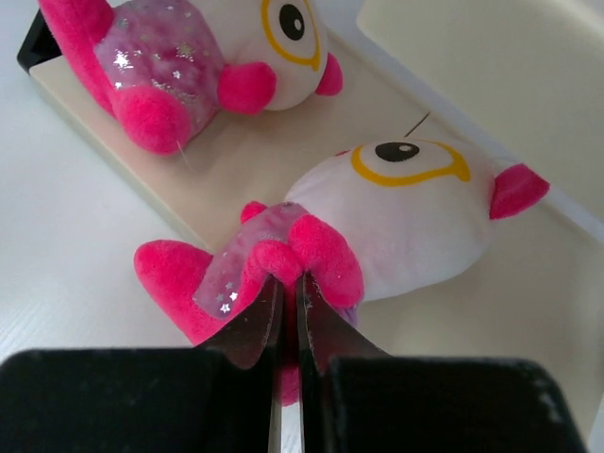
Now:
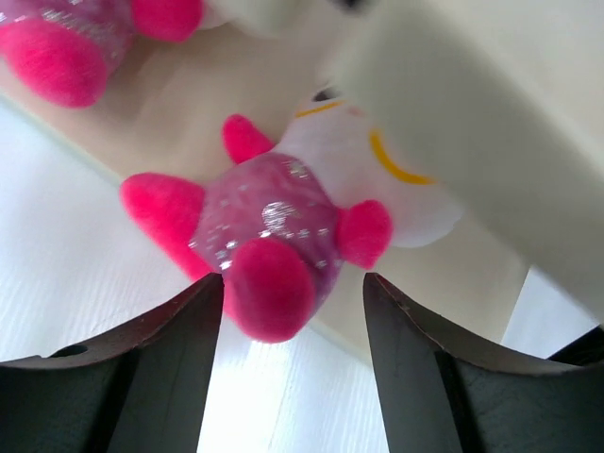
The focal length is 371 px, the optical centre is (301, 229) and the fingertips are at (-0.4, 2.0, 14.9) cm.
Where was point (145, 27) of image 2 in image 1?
[226, 101]
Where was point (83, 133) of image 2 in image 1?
[163, 181]
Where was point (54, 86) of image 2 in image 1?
[147, 129]
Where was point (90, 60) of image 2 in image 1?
[179, 114]
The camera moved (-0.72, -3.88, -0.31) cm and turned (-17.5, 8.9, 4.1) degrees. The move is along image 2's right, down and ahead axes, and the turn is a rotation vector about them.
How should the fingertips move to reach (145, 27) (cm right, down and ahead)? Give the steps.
In image 1: (226, 101)
Lens distortion: small
With the camera's turn undone = (226, 101) rotated by (17.5, -8.9, -4.1) degrees = (127, -48)
Parallax in y = -48 - 27 = -75 px
Pixels from centre = -48 - 229 = -277 px
Depth = (focal length × move down - pixels from centre × move ahead) / parallax = (371 × (-3.88) - (-277) × (-0.31)) / (-75) = (-1439.48 - 85.87) / (-75) = -1525.35 / (-75) = 20.3 cm
Right of the camera ≈ -8.7 cm
Down from the camera ≈ -11.2 cm
From the fingertips = (right, down, depth) - fingertips = (-8.7, -11.2, 20.3) - (-0.4, 2.0, 14.9) = (-8.3, -13.2, 5.4) cm
Would the fingertips close on that exact spot? no
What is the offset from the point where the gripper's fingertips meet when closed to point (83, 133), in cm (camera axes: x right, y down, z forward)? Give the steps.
In image 1: (163, 181)
Lens distortion: small
With the camera's turn undone = (163, 181) rotated by (17.5, -8.9, -4.1) degrees = (67, 62)
Parallax in y = 62 - 133 = -71 px
Pixels from centre = 62 - 229 = -167 px
Depth = (focal length × move down - pixels from centre × move ahead) / parallax = (371 × (-3.88) - (-167) × (-0.31)) / (-71) = (-1439.48 - 51.77) / (-71) = -1491.25 / (-71) = 21.0 cm
Right of the camera ≈ -12.5 cm
Down from the camera ≈ -5.5 cm
From the fingertips = (right, down, depth) - fingertips = (-12.5, -5.5, 21.0) - (-0.4, 2.0, 14.9) = (-12.1, -7.5, 6.1) cm
Would the fingertips close on that exact spot? no
